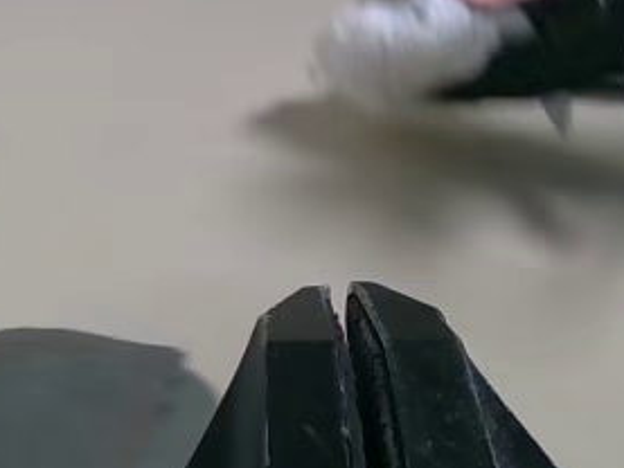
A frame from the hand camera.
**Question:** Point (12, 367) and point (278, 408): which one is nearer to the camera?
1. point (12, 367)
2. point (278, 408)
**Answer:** 2

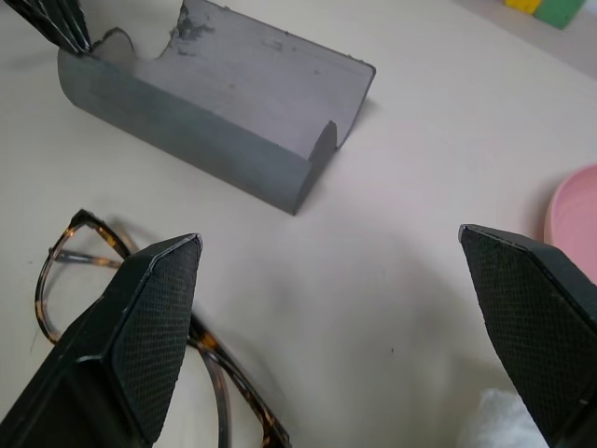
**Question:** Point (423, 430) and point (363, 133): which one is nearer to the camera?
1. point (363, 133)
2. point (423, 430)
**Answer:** 2

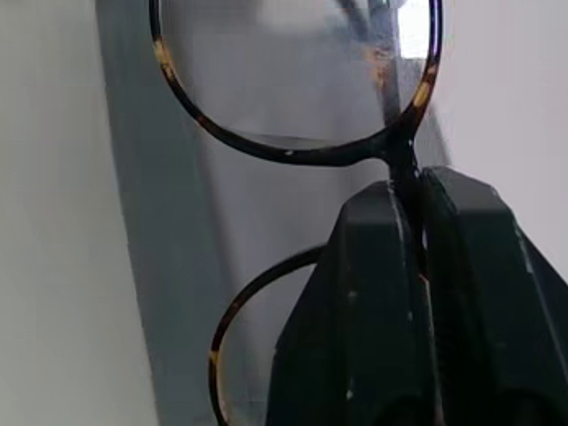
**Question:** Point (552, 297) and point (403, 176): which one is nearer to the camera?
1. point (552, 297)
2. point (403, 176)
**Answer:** 1

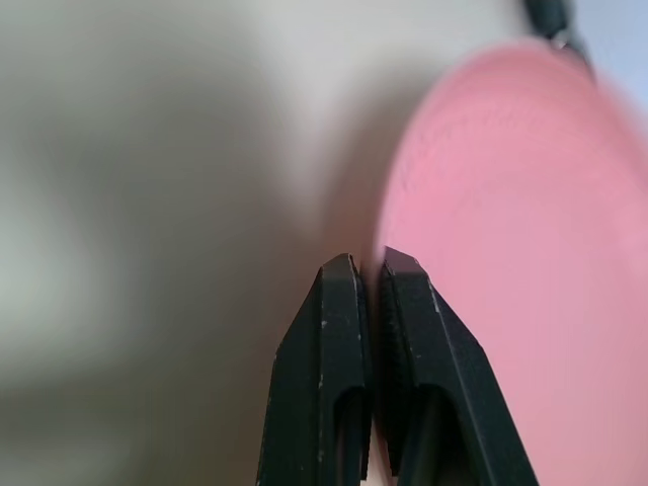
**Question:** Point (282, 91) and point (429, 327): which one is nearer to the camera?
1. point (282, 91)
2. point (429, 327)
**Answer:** 2

